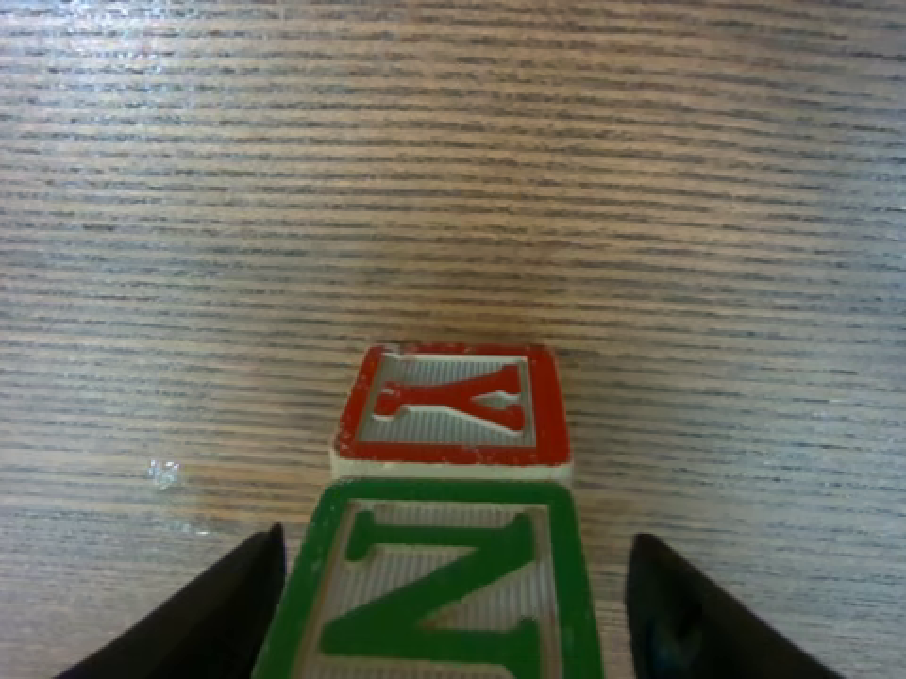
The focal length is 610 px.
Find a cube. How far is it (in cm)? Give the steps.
Pixel: (436, 593)
Edges: (291, 579), (586, 579)
Apparent size = 586 - 291 = 295 px
Actual size ~ 3.0 cm
Depth = focal length * actual size / apparent size = 610 * 3.0 / 295 = 6.2 cm
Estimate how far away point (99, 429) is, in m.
0.11
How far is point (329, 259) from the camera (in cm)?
9.5
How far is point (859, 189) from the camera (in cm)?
8.6
